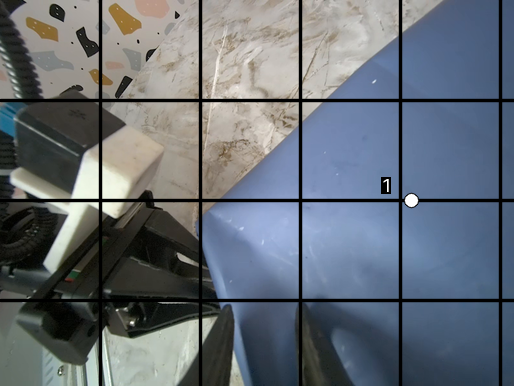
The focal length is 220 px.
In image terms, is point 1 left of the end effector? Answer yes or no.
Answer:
no
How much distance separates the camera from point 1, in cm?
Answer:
8.9
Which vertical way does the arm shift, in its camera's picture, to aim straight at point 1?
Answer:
up
